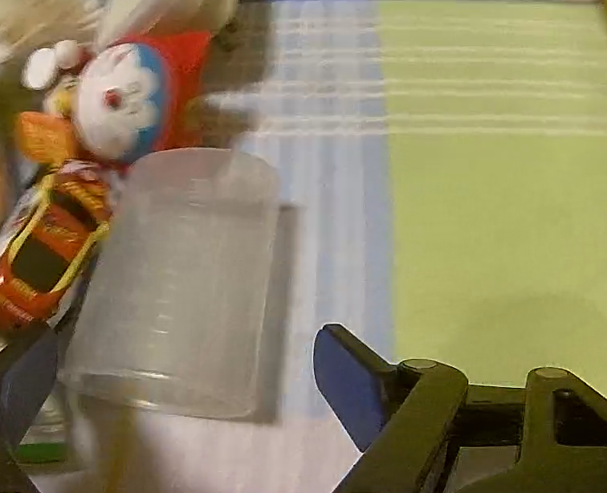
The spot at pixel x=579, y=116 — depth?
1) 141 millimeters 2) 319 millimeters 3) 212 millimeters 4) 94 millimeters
3
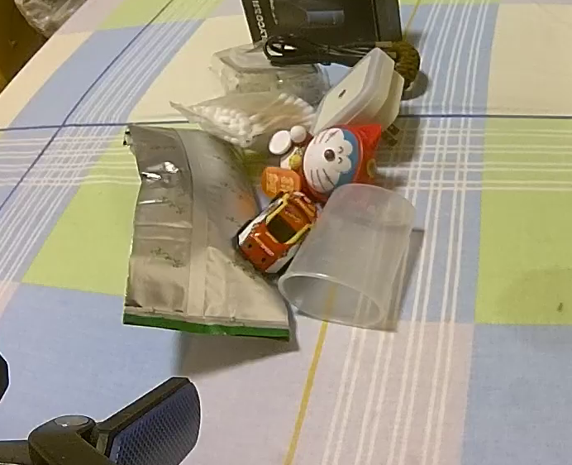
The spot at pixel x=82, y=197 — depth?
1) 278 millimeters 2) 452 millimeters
2
